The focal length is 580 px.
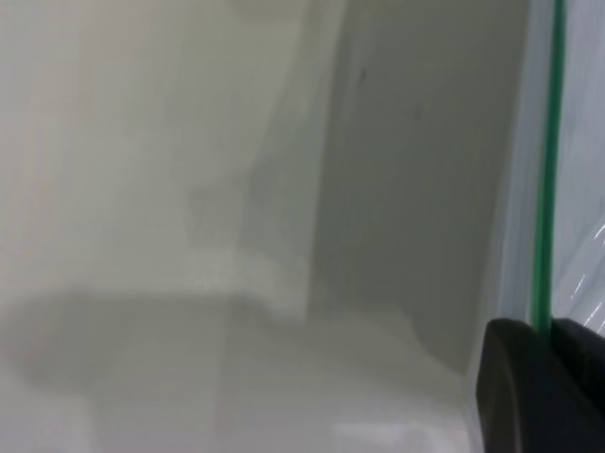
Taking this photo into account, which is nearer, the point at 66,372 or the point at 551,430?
the point at 551,430

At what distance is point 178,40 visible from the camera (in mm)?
226

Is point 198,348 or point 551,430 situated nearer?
point 551,430

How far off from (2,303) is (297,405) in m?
0.112

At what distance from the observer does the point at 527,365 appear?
0.105 metres

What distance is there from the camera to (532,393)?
0.316 ft

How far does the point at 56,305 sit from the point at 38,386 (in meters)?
0.028

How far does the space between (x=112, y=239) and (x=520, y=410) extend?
6.42 inches

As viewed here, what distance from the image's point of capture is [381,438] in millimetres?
231

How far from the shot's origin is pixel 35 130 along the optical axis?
21.0cm

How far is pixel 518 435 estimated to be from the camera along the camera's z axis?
8.5cm

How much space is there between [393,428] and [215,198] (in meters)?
0.116

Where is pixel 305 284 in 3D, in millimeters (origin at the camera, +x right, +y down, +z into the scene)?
(-1, 20, 229)

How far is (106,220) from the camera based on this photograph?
21.4cm

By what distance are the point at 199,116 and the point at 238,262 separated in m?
0.059

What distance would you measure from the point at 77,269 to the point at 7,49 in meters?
0.083

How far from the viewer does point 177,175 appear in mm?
222

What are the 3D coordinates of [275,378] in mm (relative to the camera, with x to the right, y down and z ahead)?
(-13, 56, 223)

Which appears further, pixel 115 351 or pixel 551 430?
pixel 115 351

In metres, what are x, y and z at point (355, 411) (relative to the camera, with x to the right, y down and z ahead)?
(0.019, 0.070, 0.229)

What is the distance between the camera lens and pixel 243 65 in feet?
0.758
